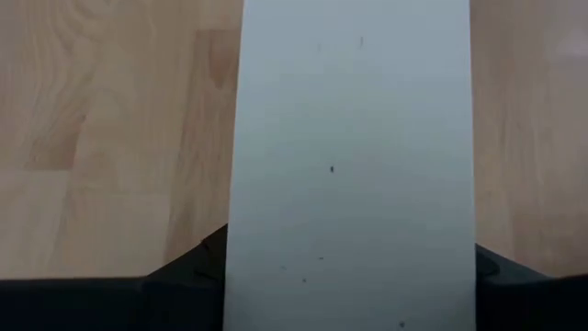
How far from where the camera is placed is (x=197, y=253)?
0.227 feet

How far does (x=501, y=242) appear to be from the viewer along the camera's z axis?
11.9 cm

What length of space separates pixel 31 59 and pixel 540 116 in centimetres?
22.8

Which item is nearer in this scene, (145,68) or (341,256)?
(341,256)

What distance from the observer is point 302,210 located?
7.1 cm

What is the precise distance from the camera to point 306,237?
70 millimetres

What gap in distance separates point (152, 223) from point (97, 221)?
2.3 cm

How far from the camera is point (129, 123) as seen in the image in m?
0.124

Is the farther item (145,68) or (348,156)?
(145,68)

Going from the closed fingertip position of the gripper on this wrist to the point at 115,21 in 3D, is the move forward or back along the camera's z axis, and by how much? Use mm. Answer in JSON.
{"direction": "forward", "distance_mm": 24}

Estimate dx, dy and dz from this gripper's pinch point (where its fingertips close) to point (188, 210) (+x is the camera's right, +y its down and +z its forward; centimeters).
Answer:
(-5.3, -0.1, 0.8)

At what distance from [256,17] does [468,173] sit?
67 mm

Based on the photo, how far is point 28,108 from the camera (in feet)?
0.408

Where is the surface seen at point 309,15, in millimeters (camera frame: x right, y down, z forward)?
(4, -40, 79)

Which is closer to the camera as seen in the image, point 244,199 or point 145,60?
point 244,199

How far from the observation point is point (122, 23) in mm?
133

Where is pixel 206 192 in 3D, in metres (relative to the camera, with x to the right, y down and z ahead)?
(-0.035, 0.010, 0.117)

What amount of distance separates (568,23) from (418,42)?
0.128 m

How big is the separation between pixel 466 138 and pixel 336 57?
0.124 ft

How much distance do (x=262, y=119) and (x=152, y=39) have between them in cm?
9.1

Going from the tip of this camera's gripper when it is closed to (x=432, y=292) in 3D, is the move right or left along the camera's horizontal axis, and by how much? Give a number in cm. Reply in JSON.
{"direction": "right", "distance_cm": 1.9}

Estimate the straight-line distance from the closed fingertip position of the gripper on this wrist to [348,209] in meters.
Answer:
0.039

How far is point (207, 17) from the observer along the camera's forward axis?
0.133m

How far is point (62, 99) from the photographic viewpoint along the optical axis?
125mm

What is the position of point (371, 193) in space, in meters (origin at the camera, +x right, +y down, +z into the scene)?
(0.018, 0.006, 0.071)
